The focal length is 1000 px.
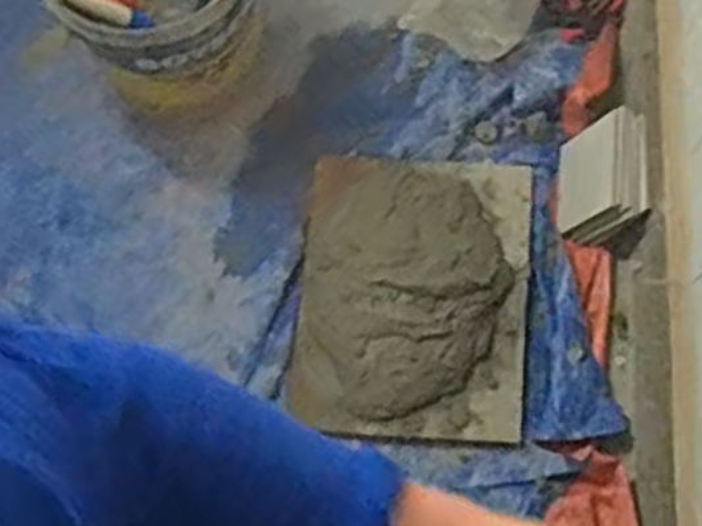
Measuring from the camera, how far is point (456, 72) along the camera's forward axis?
1.615m

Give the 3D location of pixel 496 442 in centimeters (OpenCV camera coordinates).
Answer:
(20.9, 25.8, 143.7)

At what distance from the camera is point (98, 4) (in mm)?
1412

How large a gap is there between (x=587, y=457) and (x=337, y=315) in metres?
0.410

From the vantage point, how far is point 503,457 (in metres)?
1.438

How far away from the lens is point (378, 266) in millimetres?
1476

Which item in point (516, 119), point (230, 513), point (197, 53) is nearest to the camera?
point (230, 513)

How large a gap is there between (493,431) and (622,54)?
2.064 ft

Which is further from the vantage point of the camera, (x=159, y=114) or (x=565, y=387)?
(x=159, y=114)

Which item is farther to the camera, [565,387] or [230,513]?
[565,387]

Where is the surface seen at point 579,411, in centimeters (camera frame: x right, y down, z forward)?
(32.7, 21.3, 143.2)

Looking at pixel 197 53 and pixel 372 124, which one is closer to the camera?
pixel 197 53

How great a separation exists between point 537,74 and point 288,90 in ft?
1.368

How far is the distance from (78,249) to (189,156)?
23.3 cm

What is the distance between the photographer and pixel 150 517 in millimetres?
410

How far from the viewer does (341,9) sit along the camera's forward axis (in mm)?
1733

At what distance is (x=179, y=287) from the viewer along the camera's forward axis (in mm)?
1555

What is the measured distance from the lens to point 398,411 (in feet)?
4.760

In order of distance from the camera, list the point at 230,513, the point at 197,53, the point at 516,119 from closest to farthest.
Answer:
the point at 230,513 < the point at 197,53 < the point at 516,119

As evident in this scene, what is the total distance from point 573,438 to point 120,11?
896 millimetres

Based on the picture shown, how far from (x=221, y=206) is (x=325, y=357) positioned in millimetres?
309

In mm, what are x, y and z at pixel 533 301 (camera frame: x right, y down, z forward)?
(272, 58, 1492)

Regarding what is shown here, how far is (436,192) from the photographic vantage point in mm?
1513
